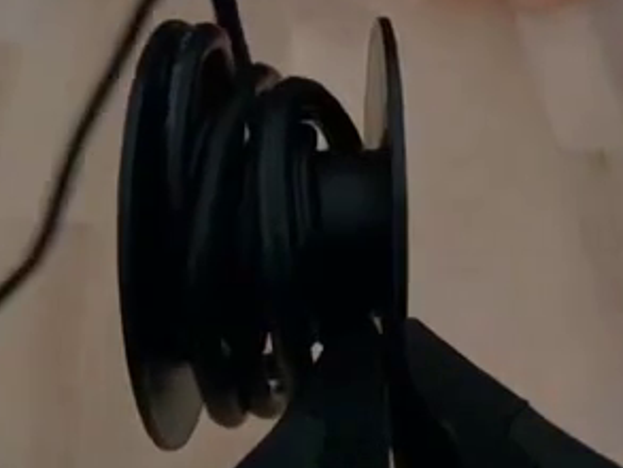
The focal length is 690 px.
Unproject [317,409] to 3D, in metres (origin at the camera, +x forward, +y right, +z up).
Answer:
(0.073, 0.001, -0.019)

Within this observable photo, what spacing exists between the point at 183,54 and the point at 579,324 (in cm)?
23.2

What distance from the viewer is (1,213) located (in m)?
0.279

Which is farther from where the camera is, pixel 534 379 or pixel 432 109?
pixel 432 109

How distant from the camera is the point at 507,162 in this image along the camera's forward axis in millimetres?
328

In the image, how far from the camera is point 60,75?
1.047 feet

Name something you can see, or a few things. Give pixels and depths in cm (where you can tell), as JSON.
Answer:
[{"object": "thin black cord", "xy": [200, 224]}, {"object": "black spool", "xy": [260, 235], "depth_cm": 10.6}]

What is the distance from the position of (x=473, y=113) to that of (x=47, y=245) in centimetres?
20.6

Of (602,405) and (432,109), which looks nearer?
(602,405)

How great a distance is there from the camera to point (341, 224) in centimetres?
11.1

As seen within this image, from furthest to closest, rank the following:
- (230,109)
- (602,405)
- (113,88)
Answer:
(113,88), (602,405), (230,109)

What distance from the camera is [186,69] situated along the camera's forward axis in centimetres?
11.0

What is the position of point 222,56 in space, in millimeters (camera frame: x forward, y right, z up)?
(122, -16, 31)

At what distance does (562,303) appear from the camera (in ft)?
0.959

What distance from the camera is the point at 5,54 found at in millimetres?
321

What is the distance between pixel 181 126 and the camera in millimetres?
107

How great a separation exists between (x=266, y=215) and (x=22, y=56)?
0.263 meters

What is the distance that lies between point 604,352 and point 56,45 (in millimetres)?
283
